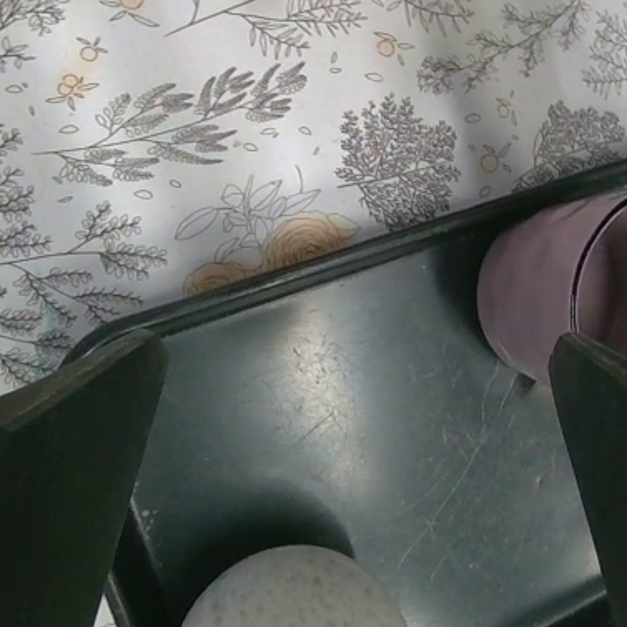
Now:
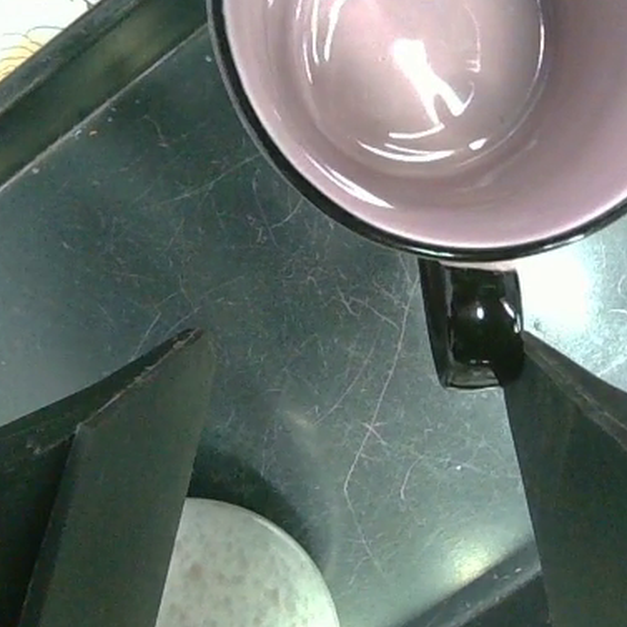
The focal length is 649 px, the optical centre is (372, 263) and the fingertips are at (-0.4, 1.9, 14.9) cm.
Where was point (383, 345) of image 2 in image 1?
[455, 469]
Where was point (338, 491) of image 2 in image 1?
[394, 565]
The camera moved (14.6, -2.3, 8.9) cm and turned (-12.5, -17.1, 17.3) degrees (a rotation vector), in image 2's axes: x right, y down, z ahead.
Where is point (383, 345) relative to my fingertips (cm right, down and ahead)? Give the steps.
Same point in image 1: (455, 469)
Lens distortion: small
Corrected for the turn = (455, 469) rotated by (12.5, 17.1, -17.3) degrees = (698, 269)
Parallax in x = 698 - 383 = 315 px
Pixels from centre = 698 - 372 = 326 px
Depth = (focal length · move right - pixels from centre · move ahead) / parallax = (649 · 14.6 - 326 · 8.9) / 315 = (9475.4 - 2901.4) / 315 = 6574 / 315 = 20.9 cm
Right of the camera = (x - centre x) · depth / focal length = (383 - 372) · 20.9 / 649 = 0.4 cm
Down from the camera = (y - centre y) · depth / focal length = (345 - 263) · 20.9 / 649 = 2.6 cm
Offset = (right, down, depth) - fingertips = (0.4, 2.6, 20.9) - (-0.4, 1.9, 14.9) = (0.8, 0.7, 6.0) cm
Between the fingers? no
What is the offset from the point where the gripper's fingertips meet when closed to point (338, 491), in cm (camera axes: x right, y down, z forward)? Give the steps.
Same point in image 1: (394, 565)
Lens distortion: small
Corrected for the turn = (394, 565) rotated by (12.5, 17.1, -17.3) degrees = (655, 374)
Parallax in x = 655 - 338 = 317 px
Pixels from centre = 655 - 372 = 283 px
Depth = (focal length · move right - pixels from centre · move ahead) / parallax = (649 · 14.6 - 283 · 8.9) / 317 = (9475.4 - 2518.7) / 317 = 6956.7 / 317 = 21.9 cm
Right of the camera = (x - centre x) · depth / focal length = (338 - 372) · 21.9 / 649 = -1.1 cm
Down from the camera = (y - centre y) · depth / focal length = (491 - 263) · 21.9 / 649 = 7.7 cm
Offset = (right, down, depth) - fingertips = (-1.1, 7.7, 21.9) - (-0.4, 1.9, 14.9) = (-0.7, 5.8, 7.0) cm
Between the fingers? no
